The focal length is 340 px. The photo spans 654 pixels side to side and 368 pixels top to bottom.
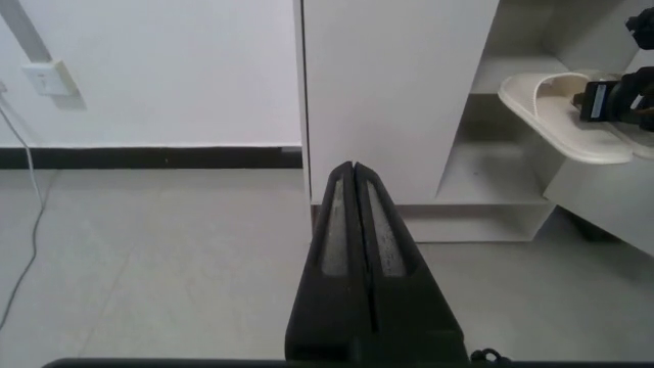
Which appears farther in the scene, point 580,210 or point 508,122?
point 508,122

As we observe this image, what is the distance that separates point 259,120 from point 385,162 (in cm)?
40.0

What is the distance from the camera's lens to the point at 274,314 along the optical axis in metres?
0.69

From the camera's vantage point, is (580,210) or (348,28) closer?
(348,28)

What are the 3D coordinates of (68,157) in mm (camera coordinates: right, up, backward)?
(-714, 86, -933)

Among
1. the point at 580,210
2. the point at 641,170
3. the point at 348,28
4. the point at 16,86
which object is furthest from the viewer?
the point at 16,86

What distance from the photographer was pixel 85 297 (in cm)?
71.2

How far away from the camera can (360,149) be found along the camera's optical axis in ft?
1.96

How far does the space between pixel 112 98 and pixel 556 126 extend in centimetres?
93.2

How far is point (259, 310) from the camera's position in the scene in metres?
0.69

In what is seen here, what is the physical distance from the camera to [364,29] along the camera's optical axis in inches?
17.90

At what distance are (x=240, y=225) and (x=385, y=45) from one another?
21.93 inches

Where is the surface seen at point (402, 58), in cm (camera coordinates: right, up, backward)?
(11.7, 19.0, -48.5)

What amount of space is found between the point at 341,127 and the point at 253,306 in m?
0.42

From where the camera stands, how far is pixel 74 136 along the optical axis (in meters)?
0.90

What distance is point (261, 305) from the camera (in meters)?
0.70

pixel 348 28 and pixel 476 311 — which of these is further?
pixel 476 311

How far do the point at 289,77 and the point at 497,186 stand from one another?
1.766ft

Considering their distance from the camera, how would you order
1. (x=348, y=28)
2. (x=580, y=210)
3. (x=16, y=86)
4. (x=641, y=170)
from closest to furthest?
(x=348, y=28) < (x=641, y=170) < (x=580, y=210) < (x=16, y=86)

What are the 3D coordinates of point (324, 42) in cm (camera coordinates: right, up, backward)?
(0.3, 20.5, -46.6)

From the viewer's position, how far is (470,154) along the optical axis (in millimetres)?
809

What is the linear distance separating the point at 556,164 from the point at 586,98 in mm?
334

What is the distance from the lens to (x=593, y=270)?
775mm
